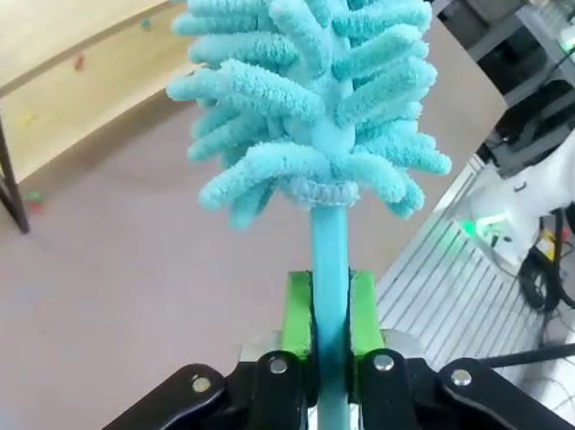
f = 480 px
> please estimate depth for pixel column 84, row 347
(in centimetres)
approx. 56.7 cm
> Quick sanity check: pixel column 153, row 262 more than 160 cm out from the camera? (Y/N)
N
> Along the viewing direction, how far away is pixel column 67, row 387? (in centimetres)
approx. 54.2 cm
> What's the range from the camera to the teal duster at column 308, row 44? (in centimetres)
approx. 11.1 cm
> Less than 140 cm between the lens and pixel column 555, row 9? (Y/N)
N
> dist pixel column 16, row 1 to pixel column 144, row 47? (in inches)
approx. 10.3 in
